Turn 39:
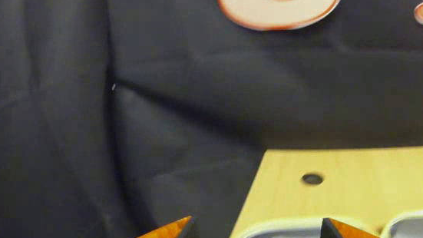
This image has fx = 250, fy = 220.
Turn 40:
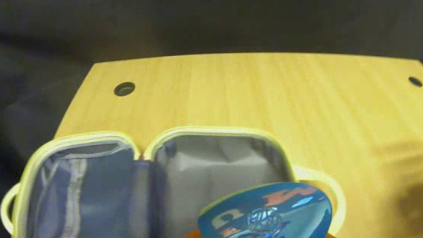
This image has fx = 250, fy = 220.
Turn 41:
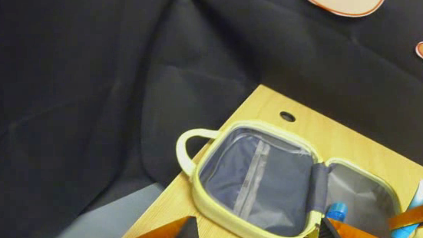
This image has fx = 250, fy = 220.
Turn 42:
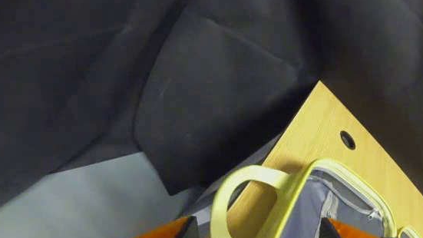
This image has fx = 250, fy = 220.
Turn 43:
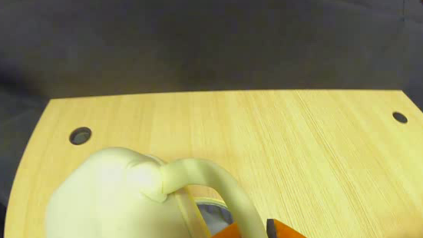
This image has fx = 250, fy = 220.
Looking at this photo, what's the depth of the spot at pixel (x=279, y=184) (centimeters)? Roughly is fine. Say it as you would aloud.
Forty-eight centimetres.
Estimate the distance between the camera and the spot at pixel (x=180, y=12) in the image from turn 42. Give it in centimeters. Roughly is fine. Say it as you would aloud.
Fifty-seven centimetres.
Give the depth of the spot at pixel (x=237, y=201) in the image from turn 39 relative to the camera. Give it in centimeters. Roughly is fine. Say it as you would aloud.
Seventy-eight centimetres.
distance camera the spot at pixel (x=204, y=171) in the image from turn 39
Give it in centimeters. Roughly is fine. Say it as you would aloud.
Seventy-eight centimetres.
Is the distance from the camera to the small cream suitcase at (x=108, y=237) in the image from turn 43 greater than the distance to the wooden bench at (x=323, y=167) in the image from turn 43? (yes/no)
No.
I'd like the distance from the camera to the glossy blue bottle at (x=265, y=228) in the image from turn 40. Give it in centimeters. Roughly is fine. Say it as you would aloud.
Nine centimetres.
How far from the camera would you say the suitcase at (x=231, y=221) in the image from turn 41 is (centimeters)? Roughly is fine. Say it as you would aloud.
Thirty-seven centimetres.
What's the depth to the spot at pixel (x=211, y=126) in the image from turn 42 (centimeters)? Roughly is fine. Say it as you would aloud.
Eighty-four centimetres.
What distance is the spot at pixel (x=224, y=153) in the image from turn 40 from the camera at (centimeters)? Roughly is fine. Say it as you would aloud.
Forty-one centimetres.
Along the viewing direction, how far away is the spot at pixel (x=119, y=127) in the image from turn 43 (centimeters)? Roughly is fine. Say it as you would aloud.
Sixty centimetres.
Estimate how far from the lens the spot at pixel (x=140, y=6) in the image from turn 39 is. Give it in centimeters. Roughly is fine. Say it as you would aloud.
Sixty centimetres.
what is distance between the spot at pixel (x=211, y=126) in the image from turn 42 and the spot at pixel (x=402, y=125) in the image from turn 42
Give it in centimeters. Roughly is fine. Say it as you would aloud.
Sixty-one centimetres.
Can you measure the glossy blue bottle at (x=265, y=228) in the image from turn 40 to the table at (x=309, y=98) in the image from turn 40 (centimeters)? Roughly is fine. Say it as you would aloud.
Fifty-one centimetres.
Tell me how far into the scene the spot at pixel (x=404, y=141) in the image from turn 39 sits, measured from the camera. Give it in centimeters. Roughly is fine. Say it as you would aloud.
Fifty-four centimetres.
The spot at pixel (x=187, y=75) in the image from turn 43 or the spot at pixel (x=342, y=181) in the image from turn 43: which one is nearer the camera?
The spot at pixel (x=342, y=181) in the image from turn 43.
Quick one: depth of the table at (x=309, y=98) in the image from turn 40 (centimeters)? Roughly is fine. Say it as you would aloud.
Fifty-four centimetres.
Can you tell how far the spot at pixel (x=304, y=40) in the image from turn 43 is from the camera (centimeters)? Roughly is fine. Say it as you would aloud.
Fifty-two centimetres.
